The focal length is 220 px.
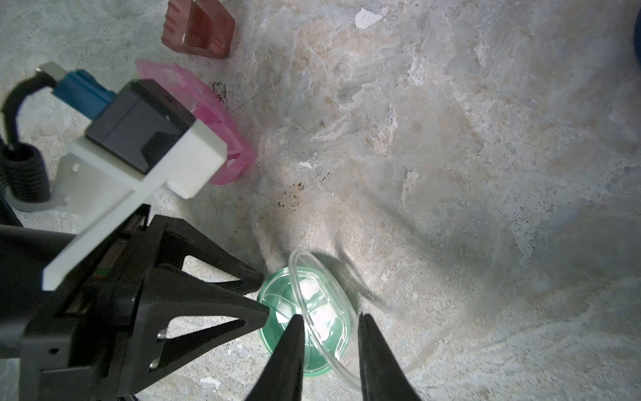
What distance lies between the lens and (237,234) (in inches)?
7.89

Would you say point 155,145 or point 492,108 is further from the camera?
point 492,108

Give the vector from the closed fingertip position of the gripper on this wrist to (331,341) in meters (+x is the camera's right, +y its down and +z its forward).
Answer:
(0.005, 0.050, 0.075)

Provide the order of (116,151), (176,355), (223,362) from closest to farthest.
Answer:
1. (116,151)
2. (176,355)
3. (223,362)

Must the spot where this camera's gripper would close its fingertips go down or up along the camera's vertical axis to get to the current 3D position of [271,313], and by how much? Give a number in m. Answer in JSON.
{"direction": "down", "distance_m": 0.035}

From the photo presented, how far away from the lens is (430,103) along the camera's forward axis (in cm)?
16.0

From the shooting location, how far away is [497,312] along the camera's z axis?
14.8 centimetres

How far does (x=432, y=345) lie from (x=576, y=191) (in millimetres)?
129

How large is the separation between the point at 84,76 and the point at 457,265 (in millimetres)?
218

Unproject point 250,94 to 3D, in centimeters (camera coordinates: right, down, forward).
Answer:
(-6.5, -8.6, 19.9)

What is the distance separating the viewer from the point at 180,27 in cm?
19.1

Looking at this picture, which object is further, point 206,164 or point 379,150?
point 379,150

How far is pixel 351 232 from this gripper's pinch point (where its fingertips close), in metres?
0.086

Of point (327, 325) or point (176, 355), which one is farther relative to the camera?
point (327, 325)

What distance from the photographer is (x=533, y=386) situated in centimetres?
14.2

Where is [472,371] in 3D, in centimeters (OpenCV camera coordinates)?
(10.0, 10.8, 15.1)

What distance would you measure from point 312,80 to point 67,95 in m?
0.142

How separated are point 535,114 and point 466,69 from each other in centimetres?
5.1

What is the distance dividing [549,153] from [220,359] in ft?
0.958

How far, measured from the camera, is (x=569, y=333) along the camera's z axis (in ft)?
0.452

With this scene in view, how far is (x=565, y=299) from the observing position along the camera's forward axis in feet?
0.455

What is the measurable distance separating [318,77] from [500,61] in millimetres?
126

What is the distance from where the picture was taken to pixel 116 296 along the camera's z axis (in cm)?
10.1

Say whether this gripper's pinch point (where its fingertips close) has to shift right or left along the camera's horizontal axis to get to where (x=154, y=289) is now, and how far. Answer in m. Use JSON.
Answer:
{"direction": "left", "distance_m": 0.084}

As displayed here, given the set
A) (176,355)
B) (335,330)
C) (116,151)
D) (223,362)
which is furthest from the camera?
(223,362)

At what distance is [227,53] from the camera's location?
202 millimetres

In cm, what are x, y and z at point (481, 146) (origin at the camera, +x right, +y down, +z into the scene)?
(10.6, -3.3, 15.2)
